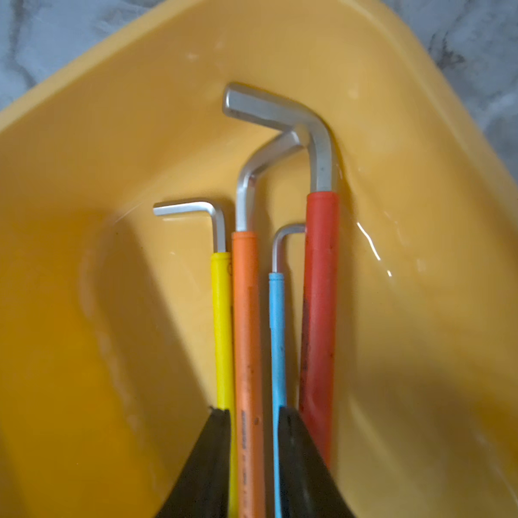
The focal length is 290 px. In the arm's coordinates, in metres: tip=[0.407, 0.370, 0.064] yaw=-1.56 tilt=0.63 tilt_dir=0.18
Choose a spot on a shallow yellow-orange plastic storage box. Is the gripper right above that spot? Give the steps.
Shallow yellow-orange plastic storage box: at (501, 412)
Going straight down, the gripper lands at: (262, 404)
Error right in the picture ≈ 0.091 m
Error up in the picture ≈ -0.003 m
Picture right, in the arm's axes = (cos(yaw), sin(yaw)) = (cos(-1.56), sin(-1.56)) = (0.011, -1.000)
Picture up, in the arm's axes = (-sin(yaw), cos(yaw)) = (1.000, 0.011)
Move = error right × picture right + error up × picture up = 0.091 × (0.011, -1.000) + (-0.003) × (1.000, 0.011) = (-0.002, -0.091) m
New position = tip + move = (0.407, 0.370) + (-0.002, -0.091) = (0.405, 0.279) m
Distance to move = √((-0.002)² + (-0.091)²) = 0.091 m
Lined up (within 0.02 m)? 0.091 ≥ 0.02, so no
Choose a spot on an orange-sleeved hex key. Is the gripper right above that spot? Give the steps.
Orange-sleeved hex key: at (285, 144)
Going straight down, the gripper lands at: (262, 404)
Error right in the picture ≈ 0.010 m
Error up in the picture ≈ 0.097 m
Picture right, in the arm's axes = (cos(yaw), sin(yaw)) = (cos(-1.56), sin(-1.56)) = (0.011, -1.000)
Picture up, in the arm's axes = (-sin(yaw), cos(yaw)) = (1.000, 0.011)
Move = error right × picture right + error up × picture up = 0.010 × (0.011, -1.000) + 0.097 × (1.000, 0.011) = (0.097, -0.009) m
New position = tip + move = (0.407, 0.370) + (0.097, -0.009) = (0.504, 0.361) m
Distance to move = √(0.097² + (-0.009)²) = 0.097 m
Lined up (within 0.02 m)? 0.097 ≥ 0.02, so no
